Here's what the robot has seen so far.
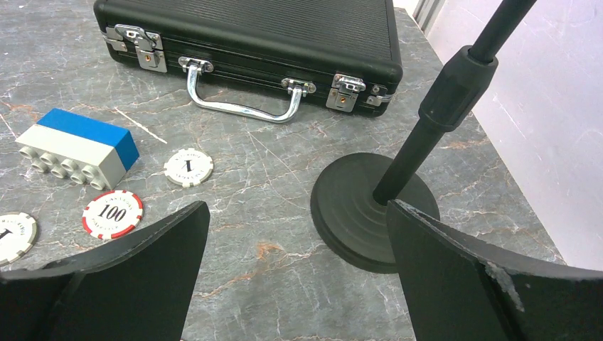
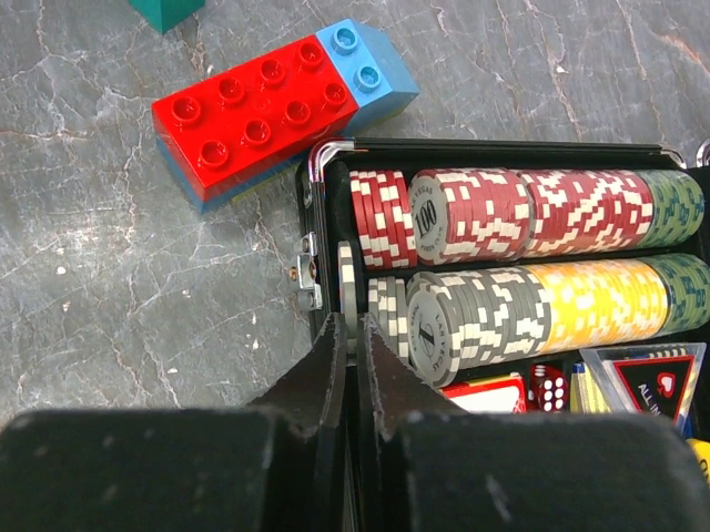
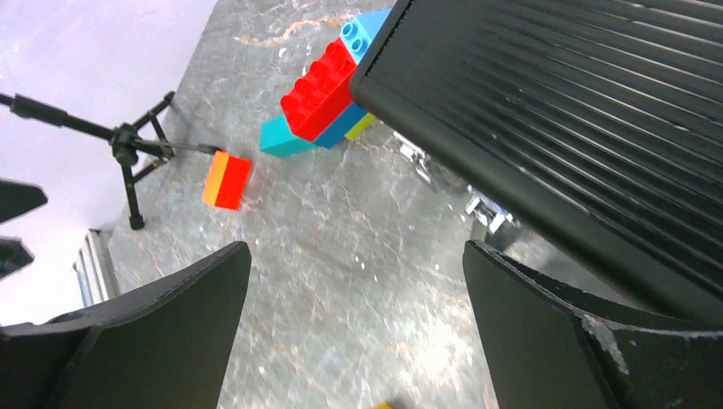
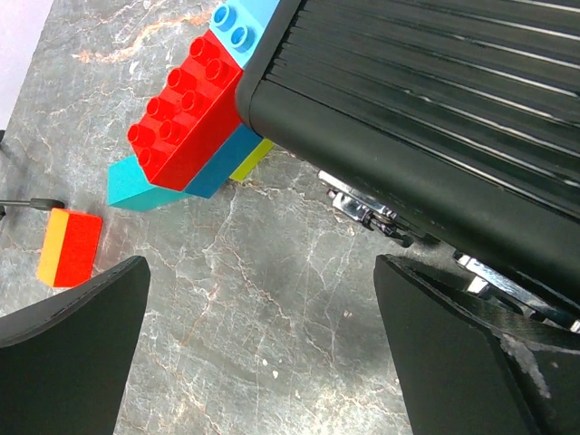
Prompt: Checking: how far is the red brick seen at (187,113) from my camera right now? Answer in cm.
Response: 16.3

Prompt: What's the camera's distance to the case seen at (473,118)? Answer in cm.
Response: 8.5

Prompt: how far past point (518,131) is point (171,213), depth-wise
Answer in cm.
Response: 14.9

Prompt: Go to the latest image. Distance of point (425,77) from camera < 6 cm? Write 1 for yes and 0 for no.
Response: 0

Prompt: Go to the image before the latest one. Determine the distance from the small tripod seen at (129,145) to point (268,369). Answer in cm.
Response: 29.7

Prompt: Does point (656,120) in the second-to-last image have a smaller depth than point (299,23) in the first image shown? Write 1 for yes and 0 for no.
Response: 1

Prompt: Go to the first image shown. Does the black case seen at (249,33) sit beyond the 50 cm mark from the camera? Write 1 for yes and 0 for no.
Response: 0

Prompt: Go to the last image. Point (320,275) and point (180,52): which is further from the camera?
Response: point (180,52)

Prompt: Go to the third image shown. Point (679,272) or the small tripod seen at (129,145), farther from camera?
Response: small tripod seen at (129,145)

